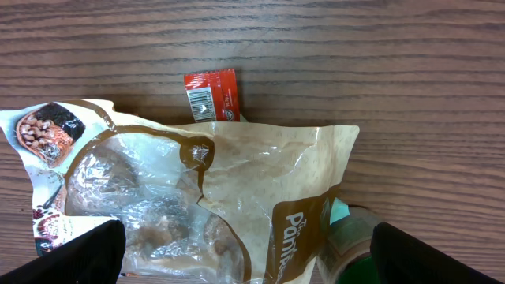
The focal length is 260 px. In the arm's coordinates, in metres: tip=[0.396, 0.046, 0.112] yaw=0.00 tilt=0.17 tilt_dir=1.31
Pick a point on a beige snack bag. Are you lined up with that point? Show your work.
Beige snack bag: pixel (218, 189)
Spot straight below the gripper: (246, 177)
Offset right in the image ≈ -0.017 m
Offset up in the image ≈ -0.010 m
Image right, in the arm's axes = (cos(yaw), sin(yaw)) = (cos(0.00), sin(0.00)) = (1.000, 0.000)
Image up, in the arm's axes = (-sin(yaw), cos(yaw)) = (0.000, 1.000)
Move = offset right × image right + offset up × image up = -0.017 × (1.000, 0.000) + (-0.010) × (0.000, 1.000) = (-0.017, -0.010) m
Goal = tip + move = (0.396, 0.046) + (-0.017, -0.010) = (0.379, 0.036) m
Distance to move = √((-0.017)² + (-0.010)²) = 0.01972 m
Lined up (within 0.02 m)? 0.01972 < 0.02, so yes
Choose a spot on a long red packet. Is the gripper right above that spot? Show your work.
Long red packet: pixel (211, 86)
Spot straight below the gripper: (246, 177)
Offset right in the image ≈ -0.023 m
Offset up in the image ≈ 0.049 m
Image right, in the arm's axes = (cos(yaw), sin(yaw)) = (cos(0.00), sin(0.00)) = (1.000, 0.000)
Image up, in the arm's axes = (-sin(yaw), cos(yaw)) = (0.000, 1.000)
Move = offset right × image right + offset up × image up = -0.023 × (1.000, 0.000) + 0.049 × (0.000, 1.000) = (-0.023, 0.049) m
Goal = tip + move = (0.396, 0.046) + (-0.023, 0.049) = (0.373, 0.095) m
Distance to move = √((-0.023)² + 0.049²) = 0.054 m
Lined up (within 0.02 m)? 0.054 ≥ 0.02, so no
